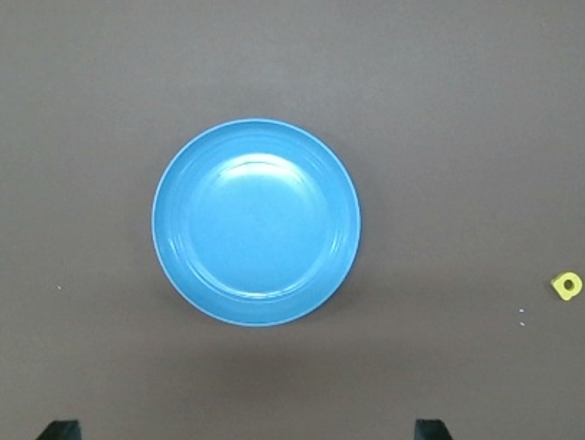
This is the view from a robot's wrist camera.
Tell me the distance from the viewpoint to point (349,328). Use inches.
22.3
From point (184,137), how far is point (459,59)? Use inches.
10.9
Work out how far point (245,75) is from the camera's viewpoint. Use inches.
21.4
What depth would a depth sensor at the camera report for point (459,59)? Use inches.
21.3
What distance is point (358,367) from the camera at? Use inches.
22.4
Taking 29 inches as the threshold, is point (184,137) beyond it from the camera? Reply YES or NO.
NO
